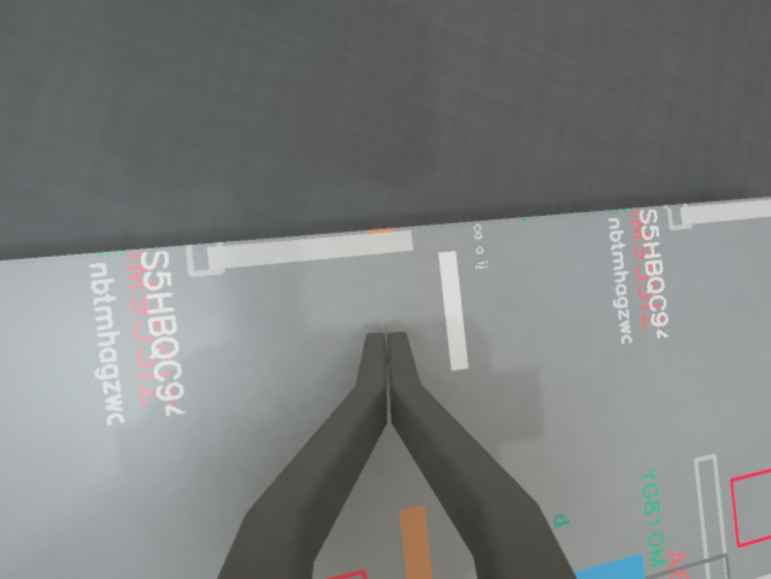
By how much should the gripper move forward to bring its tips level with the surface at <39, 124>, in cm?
~3.3 cm.

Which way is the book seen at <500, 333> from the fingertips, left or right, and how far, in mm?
Right 30 mm.

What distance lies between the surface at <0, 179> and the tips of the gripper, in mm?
~105 mm.

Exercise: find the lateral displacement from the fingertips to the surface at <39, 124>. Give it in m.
Left 0.087 m.

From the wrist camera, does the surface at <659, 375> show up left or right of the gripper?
Right.

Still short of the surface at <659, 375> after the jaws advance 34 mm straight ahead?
Nope.

